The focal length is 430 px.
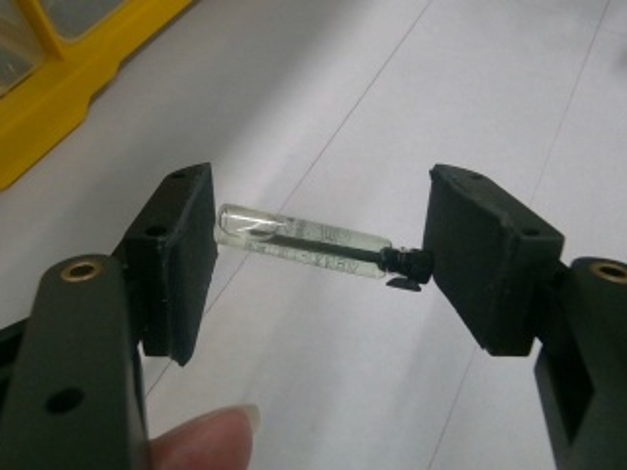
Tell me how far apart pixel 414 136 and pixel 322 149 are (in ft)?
0.15

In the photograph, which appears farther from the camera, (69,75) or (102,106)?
(102,106)

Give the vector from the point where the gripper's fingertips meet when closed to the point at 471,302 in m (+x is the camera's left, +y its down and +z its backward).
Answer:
(-0.033, 0.019, 0.017)

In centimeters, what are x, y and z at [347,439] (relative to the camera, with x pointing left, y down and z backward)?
(-1.1, 6.8, -14.1)

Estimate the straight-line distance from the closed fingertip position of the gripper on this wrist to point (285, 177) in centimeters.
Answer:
8.6

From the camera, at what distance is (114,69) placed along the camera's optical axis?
20.3 cm

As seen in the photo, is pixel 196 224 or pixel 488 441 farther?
pixel 488 441

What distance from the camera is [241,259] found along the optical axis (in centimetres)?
17.0

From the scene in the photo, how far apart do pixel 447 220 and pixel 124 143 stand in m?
0.16

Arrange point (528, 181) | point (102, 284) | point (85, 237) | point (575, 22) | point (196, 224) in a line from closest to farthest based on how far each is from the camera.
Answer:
point (102, 284) → point (196, 224) → point (85, 237) → point (528, 181) → point (575, 22)

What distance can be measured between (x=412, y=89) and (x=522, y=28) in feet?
0.29

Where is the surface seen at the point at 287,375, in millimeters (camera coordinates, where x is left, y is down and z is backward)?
(10, 49, -150)

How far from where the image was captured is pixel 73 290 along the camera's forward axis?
2.68 inches

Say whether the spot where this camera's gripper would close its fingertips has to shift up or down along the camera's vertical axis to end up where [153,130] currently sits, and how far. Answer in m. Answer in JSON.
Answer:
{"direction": "up", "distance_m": 0.046}

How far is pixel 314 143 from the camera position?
0.658ft

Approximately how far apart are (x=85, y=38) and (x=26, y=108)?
0.04 m

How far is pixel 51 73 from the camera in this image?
180 mm

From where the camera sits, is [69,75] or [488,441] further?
[69,75]

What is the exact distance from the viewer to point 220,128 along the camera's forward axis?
20.2 centimetres

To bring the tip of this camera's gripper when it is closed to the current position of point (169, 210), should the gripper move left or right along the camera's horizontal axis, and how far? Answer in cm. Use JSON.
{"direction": "left", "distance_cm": 2.9}

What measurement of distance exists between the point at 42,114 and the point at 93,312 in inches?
6.06

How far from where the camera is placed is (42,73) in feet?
0.59

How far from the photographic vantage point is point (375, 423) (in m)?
0.14

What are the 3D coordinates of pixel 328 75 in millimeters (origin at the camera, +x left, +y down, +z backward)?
(-7, -83, -223)

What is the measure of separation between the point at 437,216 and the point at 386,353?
7.0 cm

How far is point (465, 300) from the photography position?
0.09 meters

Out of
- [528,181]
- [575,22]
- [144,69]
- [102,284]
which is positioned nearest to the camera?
[102,284]
